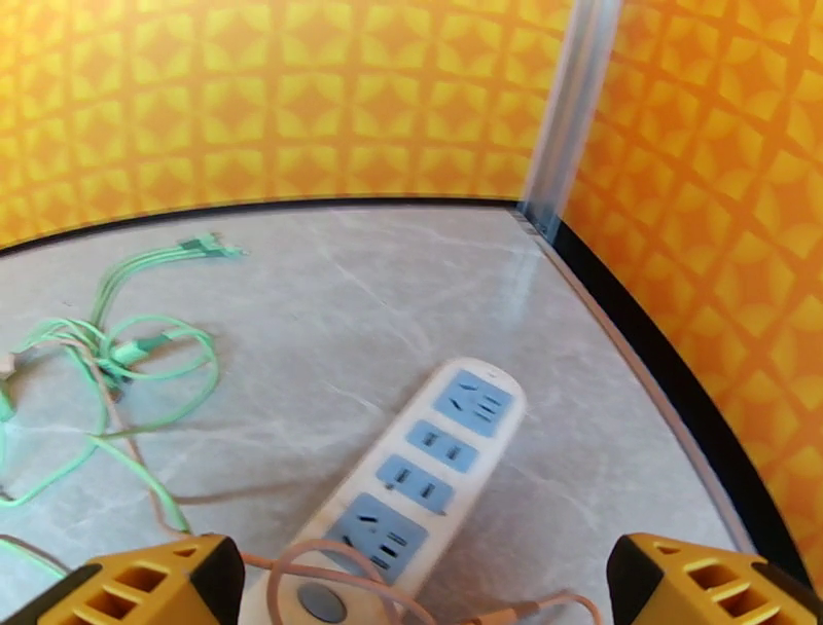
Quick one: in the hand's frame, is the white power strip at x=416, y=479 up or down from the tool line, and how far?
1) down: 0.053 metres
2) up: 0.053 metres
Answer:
1
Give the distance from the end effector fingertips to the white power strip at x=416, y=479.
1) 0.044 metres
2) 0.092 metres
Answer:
2
